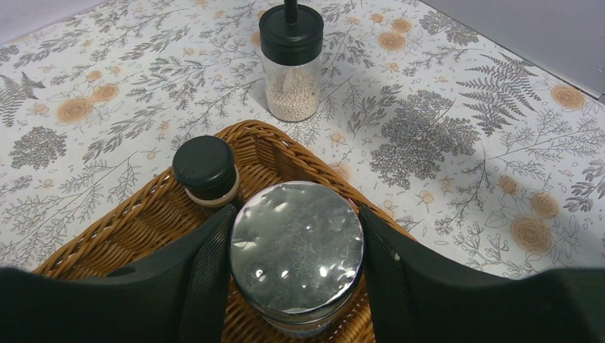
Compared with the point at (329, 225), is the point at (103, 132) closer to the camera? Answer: no
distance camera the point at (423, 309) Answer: About 6.8 centimetres from the camera.
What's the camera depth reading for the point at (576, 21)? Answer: That's 42.7 centimetres.
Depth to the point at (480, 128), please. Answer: About 36.7 centimetres.
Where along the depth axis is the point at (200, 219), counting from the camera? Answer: That's 29.6 centimetres.
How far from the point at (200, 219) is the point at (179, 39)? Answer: Straight line: 28.7 centimetres.
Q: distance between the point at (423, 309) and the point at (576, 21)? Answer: Around 56.0 centimetres, point to point.
